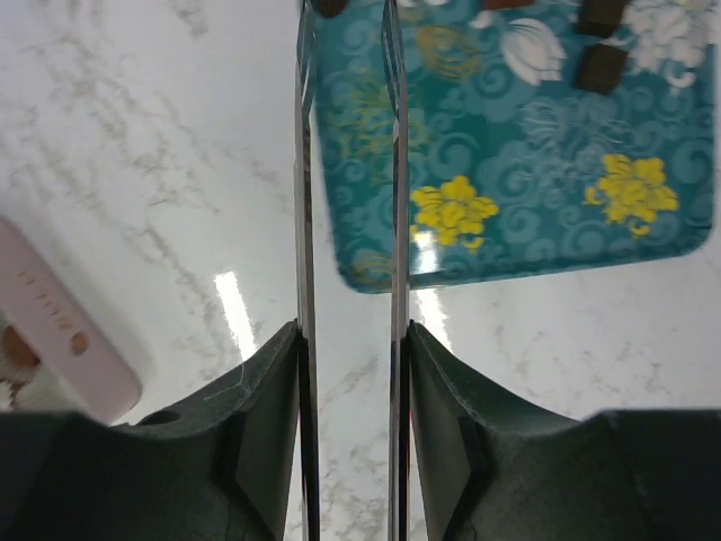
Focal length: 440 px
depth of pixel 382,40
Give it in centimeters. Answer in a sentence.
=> The camera is 29.9 cm from pixel 382,40.
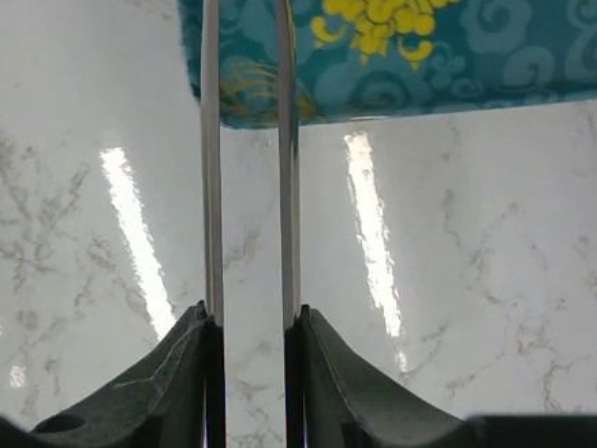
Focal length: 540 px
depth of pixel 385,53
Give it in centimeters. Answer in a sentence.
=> The camera is 24.2 cm from pixel 385,53.
